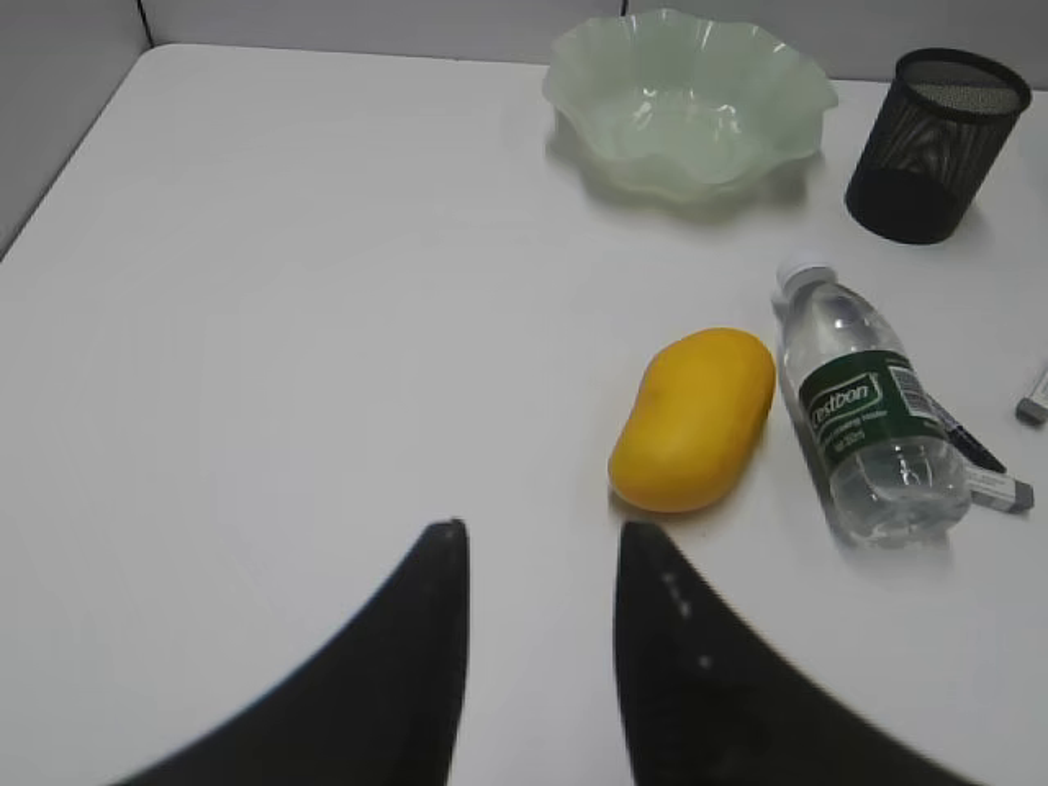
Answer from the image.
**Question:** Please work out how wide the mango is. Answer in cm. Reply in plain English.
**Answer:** Approximately 6.0 cm.

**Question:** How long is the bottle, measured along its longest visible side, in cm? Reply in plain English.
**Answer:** Around 17.2 cm, longest side.

